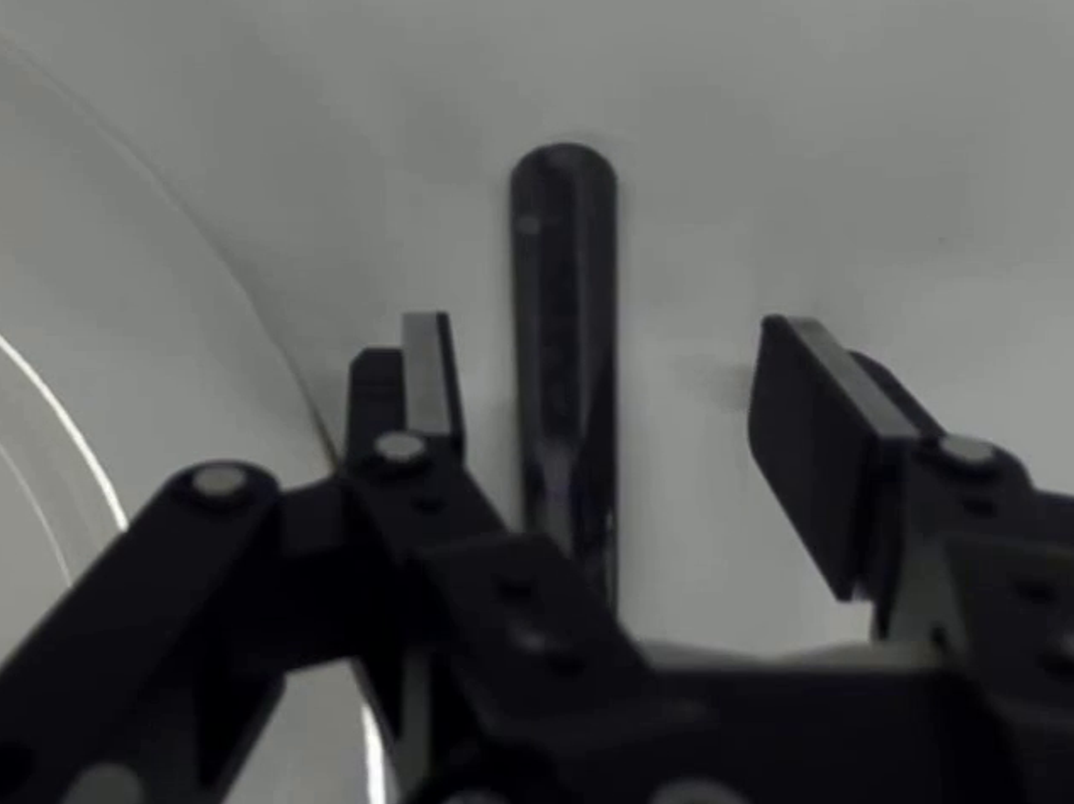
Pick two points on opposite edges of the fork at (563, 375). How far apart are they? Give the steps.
True span ≈ 1.5 cm
Edge pixels: (514, 375), (618, 375)
Span in pixels = 618 - 514 = 104 px
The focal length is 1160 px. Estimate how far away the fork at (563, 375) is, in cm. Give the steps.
Distance = focal length × true span / span in pixels = 1160 × 1.5 / 104 = 16.7 cm
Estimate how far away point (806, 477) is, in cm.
14.5
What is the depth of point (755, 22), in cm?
17.1
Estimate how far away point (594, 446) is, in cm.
17.2
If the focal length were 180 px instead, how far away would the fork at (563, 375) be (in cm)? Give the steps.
Distance = focal length × true span / span in pixels = 180 × 1.5 / 104 = 2.6 cm
